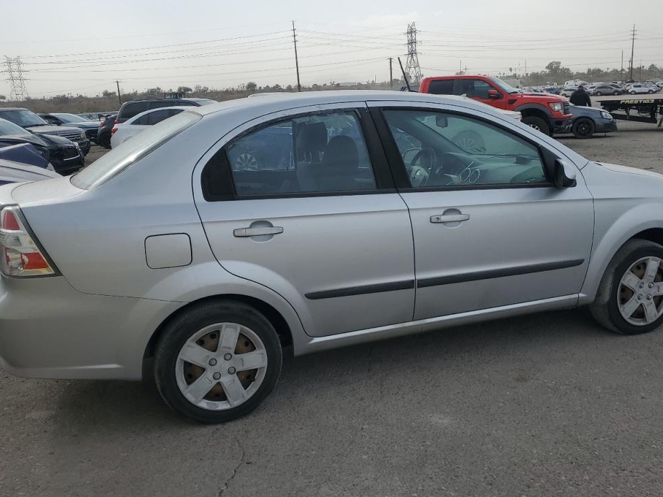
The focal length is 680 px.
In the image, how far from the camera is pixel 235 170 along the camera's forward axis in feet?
11.8

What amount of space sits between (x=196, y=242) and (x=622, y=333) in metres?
2.90

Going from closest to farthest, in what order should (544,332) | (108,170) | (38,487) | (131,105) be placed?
(38,487) < (108,170) < (544,332) < (131,105)

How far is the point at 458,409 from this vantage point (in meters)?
3.65

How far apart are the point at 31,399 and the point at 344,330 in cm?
191

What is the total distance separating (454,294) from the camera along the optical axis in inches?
157

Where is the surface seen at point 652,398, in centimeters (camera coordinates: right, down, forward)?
(175, 82, 363)

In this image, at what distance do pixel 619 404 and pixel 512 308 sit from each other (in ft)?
2.88

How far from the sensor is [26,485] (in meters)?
3.15

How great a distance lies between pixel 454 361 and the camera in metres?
4.27

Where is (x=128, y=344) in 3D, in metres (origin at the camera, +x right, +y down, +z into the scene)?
(-1.00, 0.47, 3.40)

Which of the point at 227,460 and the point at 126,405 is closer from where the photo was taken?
the point at 227,460

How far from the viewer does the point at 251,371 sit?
11.9ft

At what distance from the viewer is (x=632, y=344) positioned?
4358 millimetres

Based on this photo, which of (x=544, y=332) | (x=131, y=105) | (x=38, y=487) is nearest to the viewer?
(x=38, y=487)

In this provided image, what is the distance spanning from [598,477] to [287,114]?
2.41m

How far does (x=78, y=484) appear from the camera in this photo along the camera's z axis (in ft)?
10.3

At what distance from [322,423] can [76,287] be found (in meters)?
1.41

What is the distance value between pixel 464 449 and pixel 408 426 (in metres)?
0.36

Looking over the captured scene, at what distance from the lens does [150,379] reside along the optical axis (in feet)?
12.2

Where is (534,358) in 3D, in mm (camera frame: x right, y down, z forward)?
(1281, 694, 4237)

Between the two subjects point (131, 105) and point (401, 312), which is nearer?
point (401, 312)
